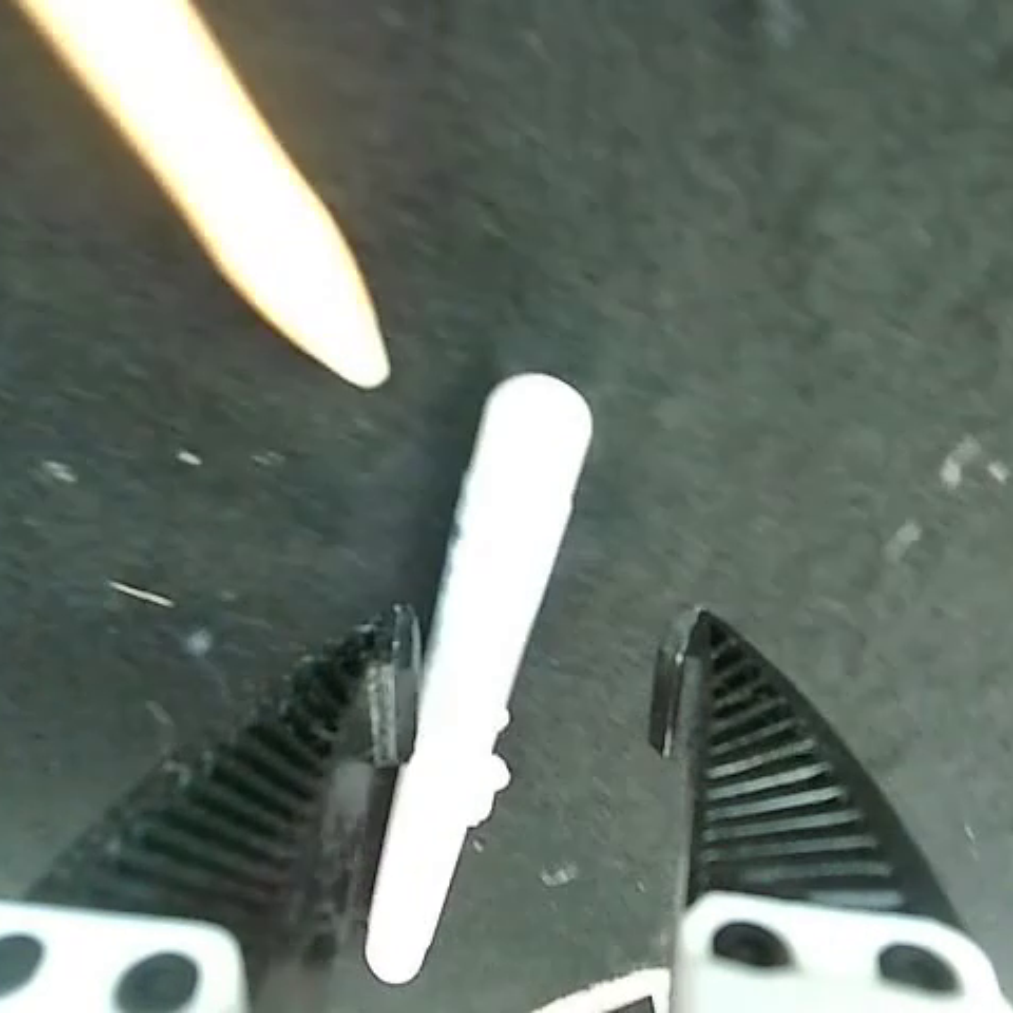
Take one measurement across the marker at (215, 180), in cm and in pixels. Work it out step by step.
Real size ≈ 1.4 cm
Edges: (178, 208), (274, 136)
Size in the image = √((274 − 178)² + (208 − 136)²) = 120 px
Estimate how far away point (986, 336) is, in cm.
12.6
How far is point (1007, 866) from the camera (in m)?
0.205
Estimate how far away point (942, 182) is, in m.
0.113
